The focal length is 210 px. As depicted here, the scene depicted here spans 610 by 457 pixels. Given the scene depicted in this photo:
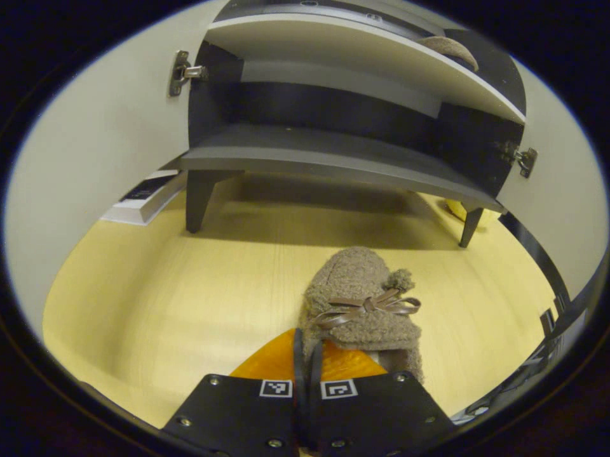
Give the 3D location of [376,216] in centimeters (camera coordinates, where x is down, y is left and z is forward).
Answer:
(-2.4, -12.9, 35.1)

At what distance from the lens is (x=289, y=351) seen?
0.10 m

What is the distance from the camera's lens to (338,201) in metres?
0.38

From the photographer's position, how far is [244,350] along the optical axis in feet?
0.48

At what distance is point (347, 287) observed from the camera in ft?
0.47

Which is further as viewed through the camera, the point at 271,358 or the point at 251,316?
the point at 251,316

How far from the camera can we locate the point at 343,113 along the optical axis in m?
0.36

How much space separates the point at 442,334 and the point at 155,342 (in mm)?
309

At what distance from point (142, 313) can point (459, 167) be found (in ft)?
1.96

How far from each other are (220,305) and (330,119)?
420 millimetres

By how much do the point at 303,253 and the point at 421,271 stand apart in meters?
0.17

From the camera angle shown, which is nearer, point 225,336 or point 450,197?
point 225,336

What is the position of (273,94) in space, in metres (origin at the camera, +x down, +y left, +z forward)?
(-0.317, 0.063, 0.334)

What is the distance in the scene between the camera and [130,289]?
0.16 metres

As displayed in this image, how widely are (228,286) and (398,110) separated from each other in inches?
19.49

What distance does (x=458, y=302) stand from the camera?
204 millimetres

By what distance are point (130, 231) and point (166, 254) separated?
0.348ft

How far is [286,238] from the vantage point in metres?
0.28

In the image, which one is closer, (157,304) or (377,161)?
(157,304)

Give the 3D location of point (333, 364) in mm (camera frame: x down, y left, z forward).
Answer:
(82, -16, 85)

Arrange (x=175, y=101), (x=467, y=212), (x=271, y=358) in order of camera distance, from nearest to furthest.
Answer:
(x=271, y=358)
(x=175, y=101)
(x=467, y=212)

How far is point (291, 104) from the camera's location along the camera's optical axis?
1.141 feet

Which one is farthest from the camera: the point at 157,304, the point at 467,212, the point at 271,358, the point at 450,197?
the point at 467,212
